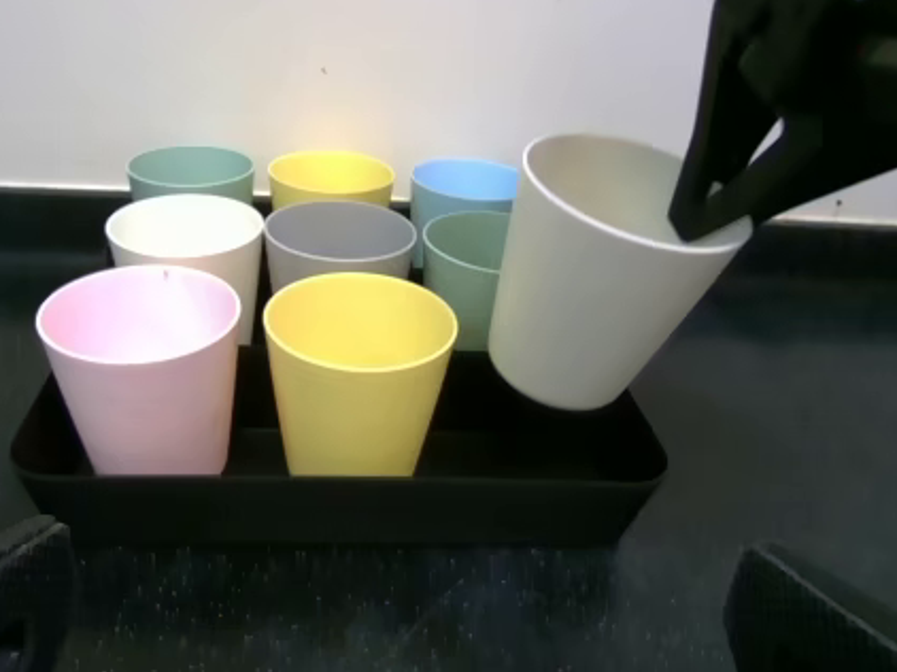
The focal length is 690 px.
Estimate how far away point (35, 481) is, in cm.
25.2
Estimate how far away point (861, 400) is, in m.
0.40
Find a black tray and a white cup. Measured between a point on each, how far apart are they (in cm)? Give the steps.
Black tray: pixel (336, 498), depth: about 26.7 cm
White cup: pixel (604, 275), depth: about 21.4 cm
Gap in the image plane: about 11.7 cm
Depth gap = 26.7 - 21.4 = 5.3 cm
Total distance = sqrt(gap in the image plane^2 + depth gap^2) = sqrt(11.7^2 + 5.3^2) = 12.8 cm
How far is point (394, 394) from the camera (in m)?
0.25
